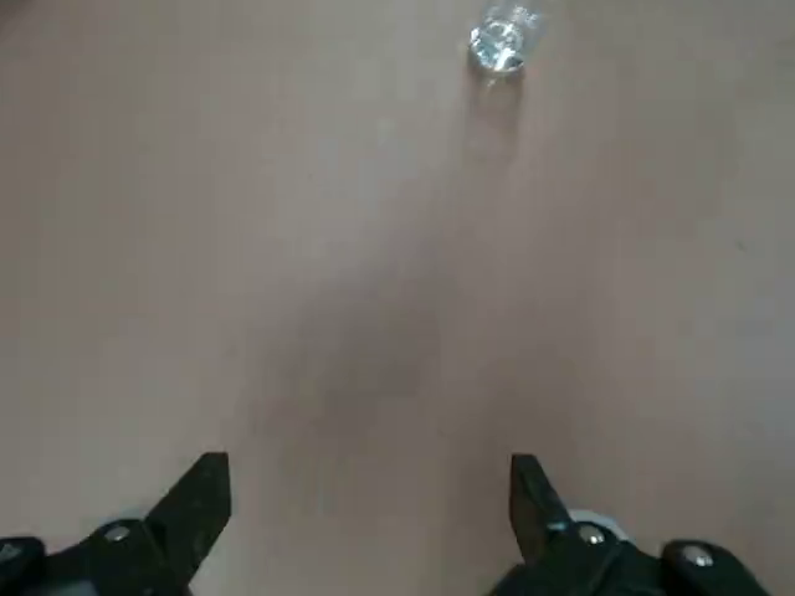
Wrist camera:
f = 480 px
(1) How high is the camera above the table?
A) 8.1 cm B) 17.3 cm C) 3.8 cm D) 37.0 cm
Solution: D)
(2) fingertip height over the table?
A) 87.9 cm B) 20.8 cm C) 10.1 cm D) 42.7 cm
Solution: B)
